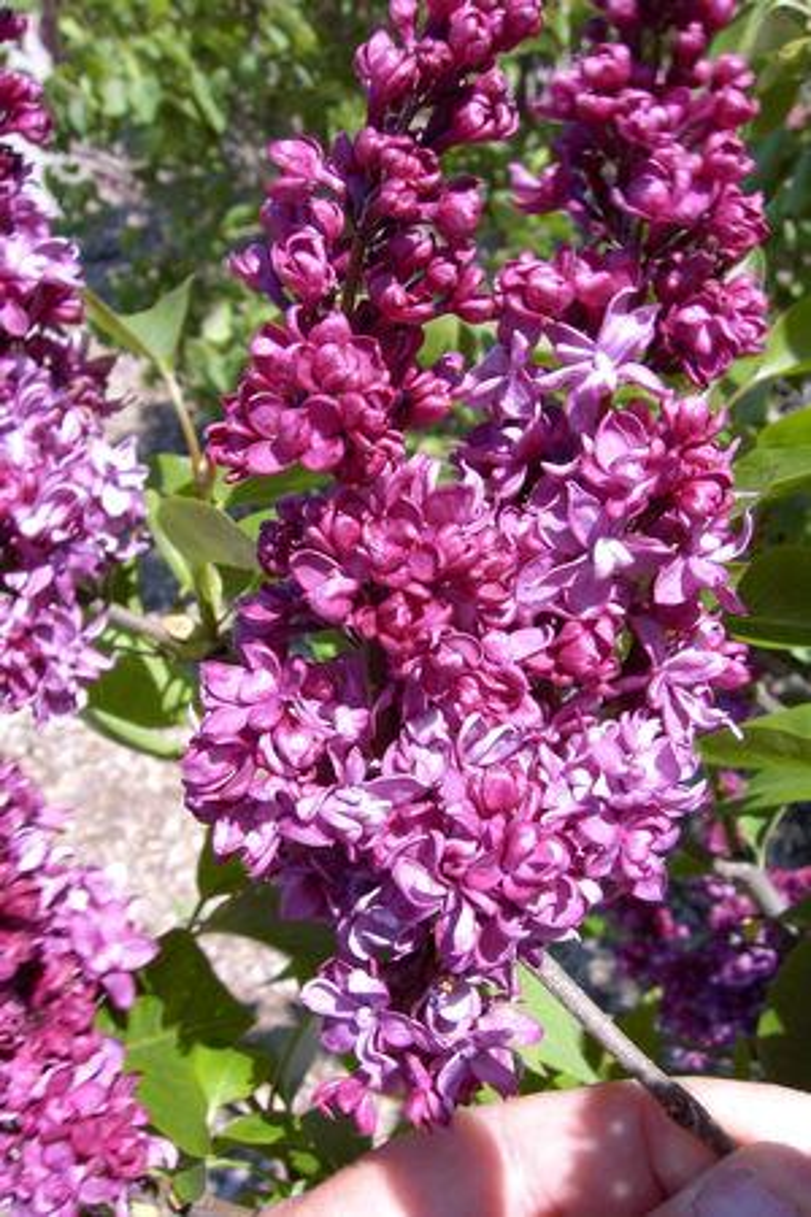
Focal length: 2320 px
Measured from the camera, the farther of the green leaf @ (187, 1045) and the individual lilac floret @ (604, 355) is the green leaf.
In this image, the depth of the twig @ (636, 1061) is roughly 36.5 cm.
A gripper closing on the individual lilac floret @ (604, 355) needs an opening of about 2.0 cm.
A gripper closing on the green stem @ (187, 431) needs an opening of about 0.2 cm.
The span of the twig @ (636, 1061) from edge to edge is 0.4 cm.
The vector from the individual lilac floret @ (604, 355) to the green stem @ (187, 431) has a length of 17.4 cm.
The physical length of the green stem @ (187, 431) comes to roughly 3.0 cm.
